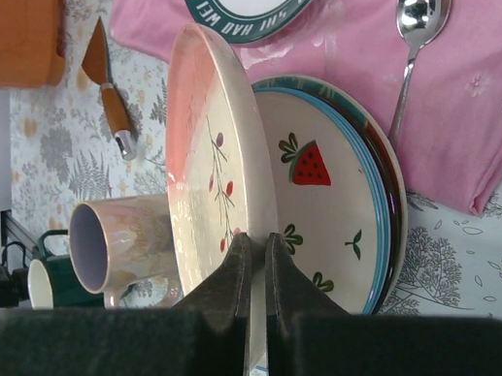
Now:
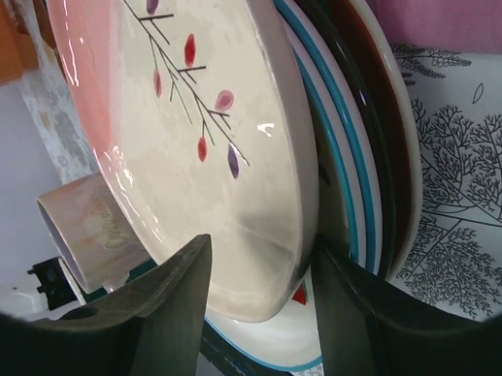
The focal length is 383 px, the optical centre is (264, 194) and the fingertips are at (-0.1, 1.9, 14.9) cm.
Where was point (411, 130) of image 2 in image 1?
[405, 232]
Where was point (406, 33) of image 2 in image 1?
[409, 183]
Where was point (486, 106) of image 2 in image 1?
[441, 232]
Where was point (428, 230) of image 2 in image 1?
[390, 297]
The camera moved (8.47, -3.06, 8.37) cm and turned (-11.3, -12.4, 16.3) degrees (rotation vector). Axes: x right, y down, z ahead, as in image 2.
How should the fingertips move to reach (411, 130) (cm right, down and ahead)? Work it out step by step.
Same point in image 1: (405, 232)
Lens distortion: small
With the camera's turn undone = (405, 232) rotated by (11.3, 12.4, -16.3) degrees = (505, 98)
Disparity in x = 505 − 411 = 94 px
Pixels from centre = 505 − 264 = 241 px
Depth = (focal length × move right − pixels from centre × move ahead) ÷ disparity = (383 × 8.47 − 241 × 8.37) ÷ 94 = (3244.01 − 2017.17) ÷ 94 = 1226.84 ÷ 94 = 13.1 cm
Right of the camera = (x − centre x) × depth ÷ focal length = (411 − 264) × 13.1 ÷ 383 = 5.0 cm
Down from the camera = (y − centre y) × depth ÷ focal length = (130 − 194) × 13.1 ÷ 383 = -2.2 cm
From the fingertips = (right, down, depth) − fingertips = (5.0, -2.2, 13.1) − (-0.1, 1.9, 14.9) = (5.1, -4.1, -1.8) cm
Between the fingers? no
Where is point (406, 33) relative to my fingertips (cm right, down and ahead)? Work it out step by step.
Same point in image 1: (409, 183)
Lens distortion: small
With the camera's turn undone = (409, 183) rotated by (11.3, 12.4, -16.3) degrees = (499, 40)
Disparity in x = 499 − 406 = 93 px
Pixels from centre = 499 − 264 = 235 px
Depth = (focal length × move right − pixels from centre × move ahead) ÷ disparity = (383 × 8.47 − 235 × 8.37) ÷ 93 = (3244.01 − 1966.95) ÷ 93 = 1277.06 ÷ 93 = 13.7 cm
Right of the camera = (x − centre x) × depth ÷ focal length = (406 − 264) × 13.7 ÷ 383 = 5.1 cm
Down from the camera = (y − centre y) × depth ÷ focal length = (33 − 194) × 13.7 ÷ 383 = -5.8 cm
From the fingertips = (right, down, depth) − fingertips = (5.1, -5.8, 13.7) − (-0.1, 1.9, 14.9) = (5.2, -7.7, -1.2) cm
Between the fingers? no
